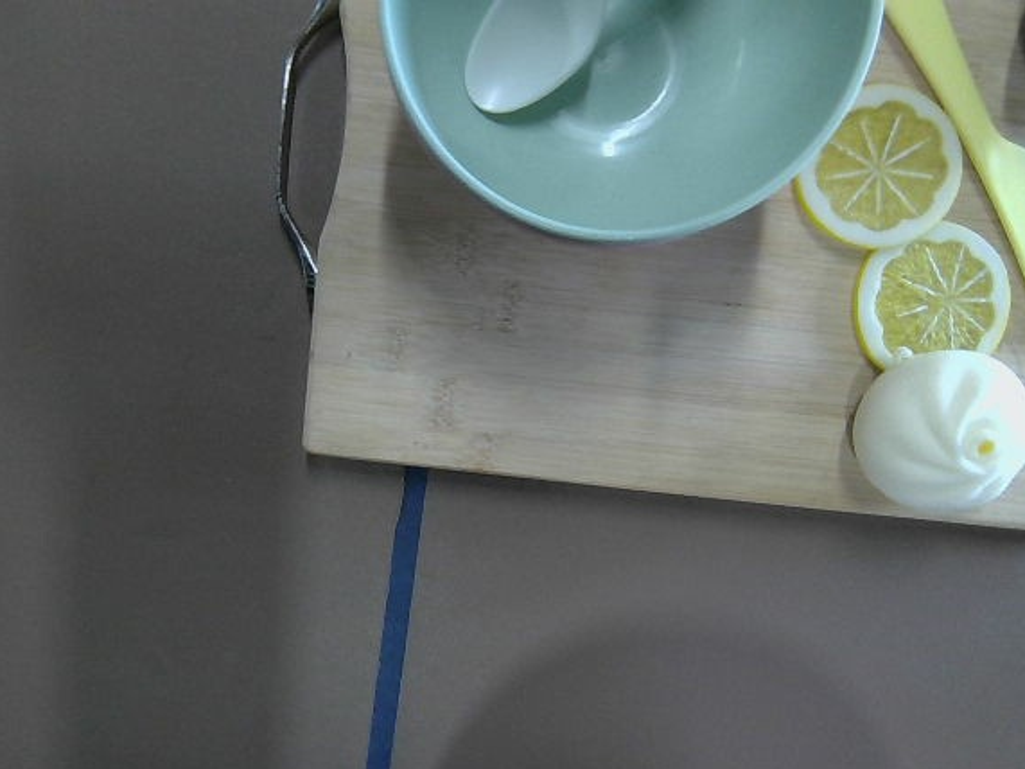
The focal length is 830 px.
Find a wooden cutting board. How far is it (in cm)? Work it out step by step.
Position in the image: (483, 342)
Opposite edges: (326, 225), (853, 283)
Size in the image = √((853 - 326)² + (283 - 225)²) = 530 px
Actual size ≈ 19.6 cm
Depth = focal length · actual size / size in the image = 830 · 19.6 / 530 = 30.7 cm
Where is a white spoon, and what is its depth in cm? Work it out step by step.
Position in the image: (532, 44)
Opposite edges: (467, 56), (589, 56)
Size in the image = 589 - 467 = 122 px
Actual size ≈ 3.9 cm
Depth = focal length · actual size / size in the image = 830 · 3.9 / 122 = 26.5 cm
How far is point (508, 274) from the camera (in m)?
0.305
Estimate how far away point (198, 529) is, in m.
0.327
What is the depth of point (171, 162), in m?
0.310
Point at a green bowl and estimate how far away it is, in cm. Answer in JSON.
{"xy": [702, 99], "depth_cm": 26.9}
